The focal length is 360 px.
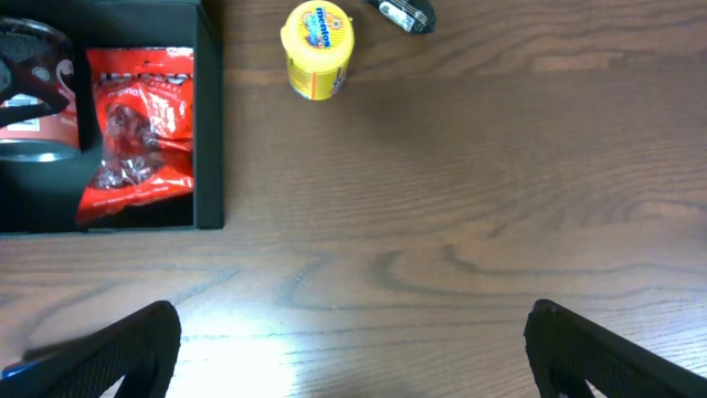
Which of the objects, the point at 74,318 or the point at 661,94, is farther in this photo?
the point at 661,94

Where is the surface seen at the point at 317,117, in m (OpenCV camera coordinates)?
(-0.033, -0.081, 0.367)

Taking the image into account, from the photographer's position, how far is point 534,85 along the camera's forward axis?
1.315 ft

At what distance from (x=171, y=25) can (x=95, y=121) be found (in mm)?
126

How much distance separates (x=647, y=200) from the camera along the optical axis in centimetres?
40.7

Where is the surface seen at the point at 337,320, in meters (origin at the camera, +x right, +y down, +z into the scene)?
(-0.013, 0.121, 0.353)

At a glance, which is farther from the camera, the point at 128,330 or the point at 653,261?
the point at 653,261

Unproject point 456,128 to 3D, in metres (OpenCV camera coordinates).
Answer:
(0.115, -0.073, 0.385)

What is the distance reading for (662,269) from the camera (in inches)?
15.83

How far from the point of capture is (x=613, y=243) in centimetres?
39.7

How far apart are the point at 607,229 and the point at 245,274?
1.291ft

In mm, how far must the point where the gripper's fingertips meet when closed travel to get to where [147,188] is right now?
254

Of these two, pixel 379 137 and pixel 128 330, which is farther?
pixel 379 137

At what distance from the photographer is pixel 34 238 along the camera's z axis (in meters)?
0.325

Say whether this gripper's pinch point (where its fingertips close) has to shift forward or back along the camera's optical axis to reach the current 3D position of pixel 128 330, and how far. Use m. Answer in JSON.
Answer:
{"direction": "back", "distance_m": 0.019}

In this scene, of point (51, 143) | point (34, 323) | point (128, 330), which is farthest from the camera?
point (34, 323)

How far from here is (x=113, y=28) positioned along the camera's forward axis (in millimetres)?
295

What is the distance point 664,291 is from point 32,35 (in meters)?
0.652

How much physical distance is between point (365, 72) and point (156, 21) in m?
0.195

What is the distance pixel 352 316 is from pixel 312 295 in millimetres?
46

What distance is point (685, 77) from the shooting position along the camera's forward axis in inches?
16.79

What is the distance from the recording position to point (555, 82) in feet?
1.327

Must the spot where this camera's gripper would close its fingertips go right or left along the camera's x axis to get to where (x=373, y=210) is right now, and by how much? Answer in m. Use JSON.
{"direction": "right", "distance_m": 0.024}

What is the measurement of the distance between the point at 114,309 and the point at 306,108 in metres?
0.263

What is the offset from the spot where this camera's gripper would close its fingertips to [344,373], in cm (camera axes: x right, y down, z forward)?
(-0.6, 13.7, 25.5)

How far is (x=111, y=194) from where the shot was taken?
28.7 cm

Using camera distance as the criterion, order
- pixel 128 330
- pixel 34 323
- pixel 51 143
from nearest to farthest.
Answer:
pixel 128 330, pixel 51 143, pixel 34 323
